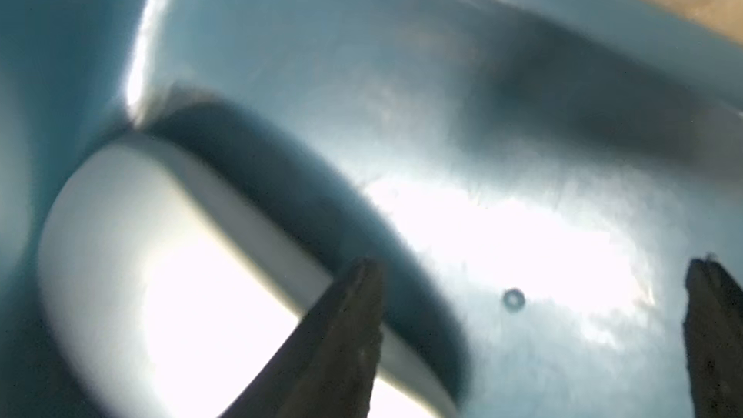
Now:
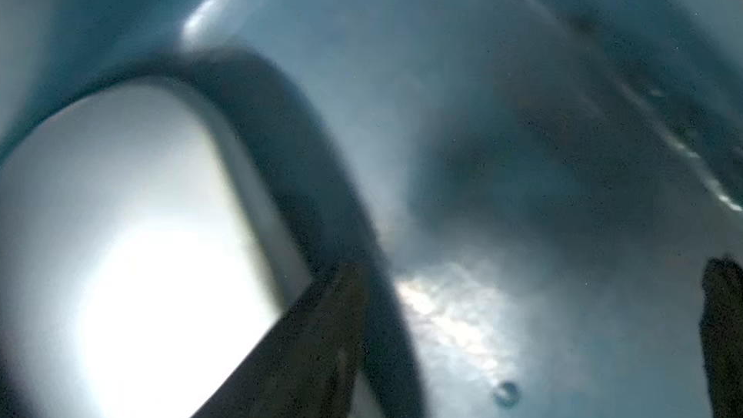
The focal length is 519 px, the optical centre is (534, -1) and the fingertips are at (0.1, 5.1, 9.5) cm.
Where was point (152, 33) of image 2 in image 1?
[105, 102]
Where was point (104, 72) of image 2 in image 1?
[83, 148]
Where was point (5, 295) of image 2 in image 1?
[77, 338]
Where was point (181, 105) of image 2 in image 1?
[152, 154]
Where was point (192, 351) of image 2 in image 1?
[226, 342]
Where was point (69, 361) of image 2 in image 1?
[137, 375]
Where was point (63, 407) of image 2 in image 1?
[141, 407]
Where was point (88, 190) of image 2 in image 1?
[108, 245]
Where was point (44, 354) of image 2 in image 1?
[118, 374]
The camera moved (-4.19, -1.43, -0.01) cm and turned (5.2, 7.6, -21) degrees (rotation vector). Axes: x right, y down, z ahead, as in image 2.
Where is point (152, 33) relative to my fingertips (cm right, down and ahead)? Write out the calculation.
In image 1: (105, 102)
Lens distortion: small
With the camera's turn undone = (105, 102) rotated by (-5.2, -7.6, 21) degrees = (-49, -31)
Shift in x = -49 - 152 = -201 px
Pixels from centre = -49 - 534 = -583 px
Depth = (focal length * move right - pixels from centre * move ahead) / shift = (519 * (-4.19) - (-583) * (-0.01)) / (-201) = (-2174.61 - 5.83) / (-201) = -2180.44 / (-201) = 10.8 cm
Right of the camera = (x - centre x) * depth / focal length = (152 - 534) * 10.8 / 519 = -7.9 cm
Down from the camera = (y - centre y) * depth / focal length = (33 - (-1)) * 10.8 / 519 = 0.7 cm
Offset = (right, down, depth) - fingertips = (-7.9, 0.7, 10.8) - (0.1, 5.1, 9.5) = (-8.0, -4.4, 1.3) cm
Between the fingers? no
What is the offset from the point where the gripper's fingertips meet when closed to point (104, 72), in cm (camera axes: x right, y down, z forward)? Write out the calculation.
In image 1: (83, 148)
Lens distortion: small
With the camera's turn undone = (83, 148) rotated by (-5.2, -7.6, 21) degrees = (-102, 9)
Shift in x = -102 - 104 = -206 px
Pixels from centre = -102 - 534 = -636 px
Depth = (focal length * move right - pixels from centre * move ahead) / shift = (519 * (-4.19) - (-636) * (-0.01)) / (-206) = (-2174.61 - 6.36) / (-206) = -2180.97 / (-206) = 10.6 cm
Right of the camera = (x - centre x) * depth / focal length = (104 - 534) * 10.6 / 519 = -8.8 cm
Down from the camera = (y - centre y) * depth / focal length = (72 - (-1)) * 10.6 / 519 = 1.5 cm
Offset = (right, down, depth) - fingertips = (-8.8, 1.5, 10.6) - (0.1, 5.1, 9.5) = (-8.9, -3.6, 1.1) cm
Between the fingers? no
